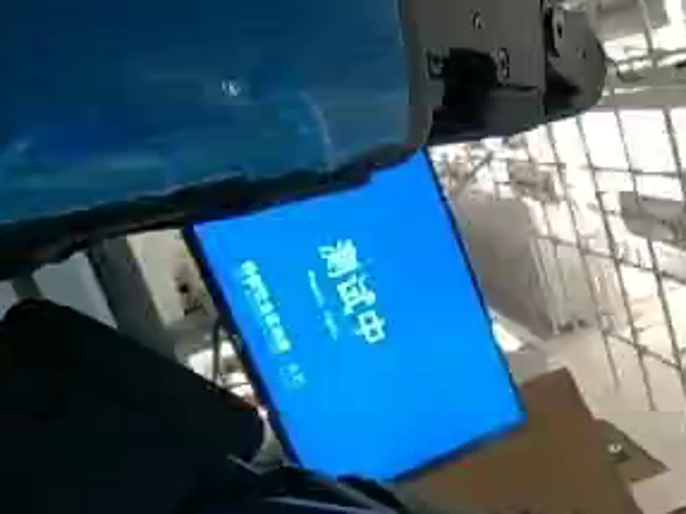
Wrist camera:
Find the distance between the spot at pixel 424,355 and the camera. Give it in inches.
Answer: around 49.4 inches
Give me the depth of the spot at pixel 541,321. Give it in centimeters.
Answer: around 626.4 centimeters
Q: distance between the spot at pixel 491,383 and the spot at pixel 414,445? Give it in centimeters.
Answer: around 13.4 centimeters
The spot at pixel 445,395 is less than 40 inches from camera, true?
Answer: no
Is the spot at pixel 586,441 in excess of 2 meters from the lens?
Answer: yes
